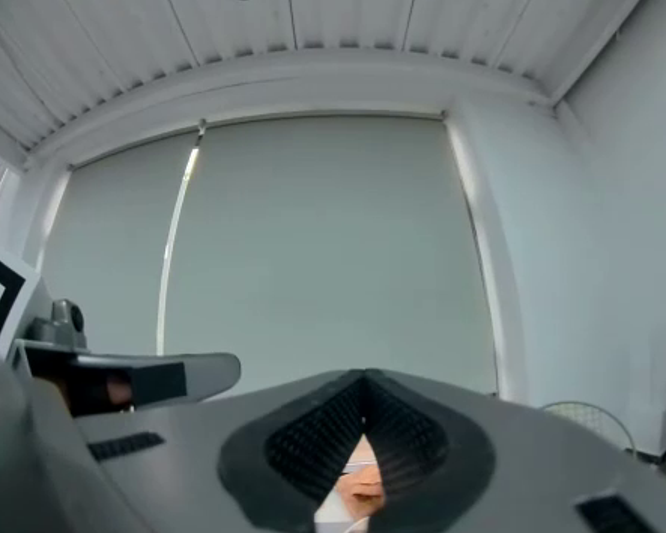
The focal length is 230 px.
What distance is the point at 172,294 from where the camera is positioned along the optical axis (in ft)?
3.639

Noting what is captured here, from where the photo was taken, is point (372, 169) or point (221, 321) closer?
point (221, 321)

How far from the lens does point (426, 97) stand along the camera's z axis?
46.90 inches

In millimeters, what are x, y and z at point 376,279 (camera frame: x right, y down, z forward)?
(205, 62, 1056)

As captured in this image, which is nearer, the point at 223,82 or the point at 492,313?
the point at 492,313

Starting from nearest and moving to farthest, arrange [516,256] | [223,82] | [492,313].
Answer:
[516,256], [492,313], [223,82]

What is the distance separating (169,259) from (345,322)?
3.351ft

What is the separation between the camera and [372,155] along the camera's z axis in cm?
121.6

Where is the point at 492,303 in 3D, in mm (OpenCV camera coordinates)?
(802, 197, 975)

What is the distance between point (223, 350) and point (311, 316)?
1.520ft

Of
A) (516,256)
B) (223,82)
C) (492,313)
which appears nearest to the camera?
(516,256)

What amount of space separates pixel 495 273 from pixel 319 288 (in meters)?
0.876

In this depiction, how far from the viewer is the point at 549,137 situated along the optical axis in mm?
1014

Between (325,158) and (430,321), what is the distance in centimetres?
104.2

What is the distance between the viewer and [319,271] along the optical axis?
108.2cm

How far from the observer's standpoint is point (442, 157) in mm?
1204

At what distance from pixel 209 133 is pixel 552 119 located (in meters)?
2.551

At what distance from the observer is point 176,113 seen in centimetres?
126.1

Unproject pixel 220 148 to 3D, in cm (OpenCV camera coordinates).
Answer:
(-73.7, -73.8, 129.6)

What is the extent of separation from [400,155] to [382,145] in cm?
12.9

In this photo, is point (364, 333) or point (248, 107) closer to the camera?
point (364, 333)

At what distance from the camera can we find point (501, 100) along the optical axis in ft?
3.598

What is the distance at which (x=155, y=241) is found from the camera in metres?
1.189
